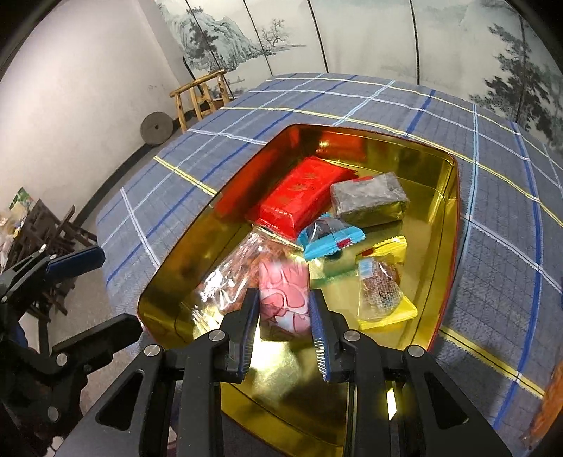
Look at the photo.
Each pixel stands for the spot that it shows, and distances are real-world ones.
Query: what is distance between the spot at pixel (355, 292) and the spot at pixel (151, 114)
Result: 312.7 centimeters
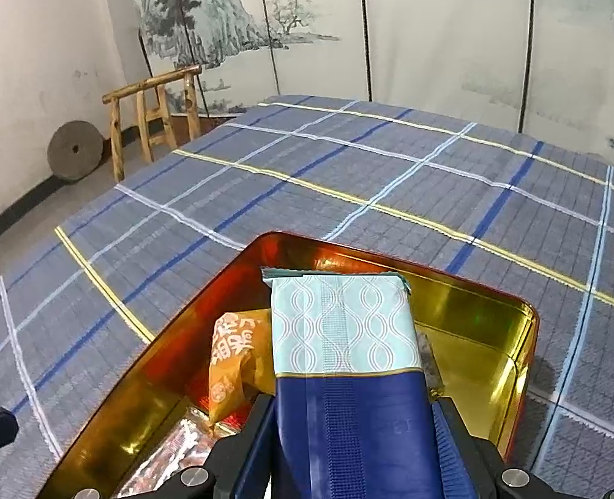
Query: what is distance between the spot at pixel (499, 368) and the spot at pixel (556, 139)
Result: 91.9 centimeters
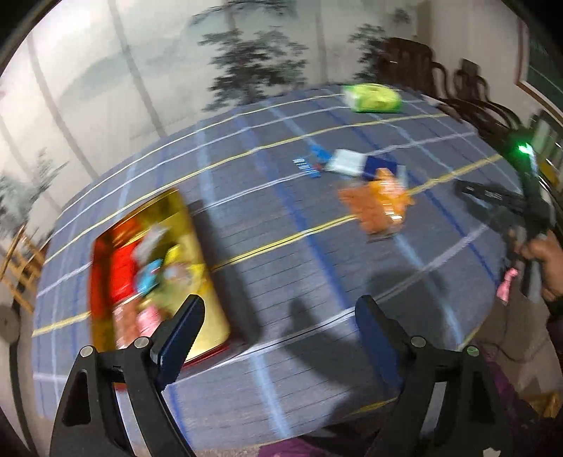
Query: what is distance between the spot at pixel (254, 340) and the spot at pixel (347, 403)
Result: 11.1 centimeters
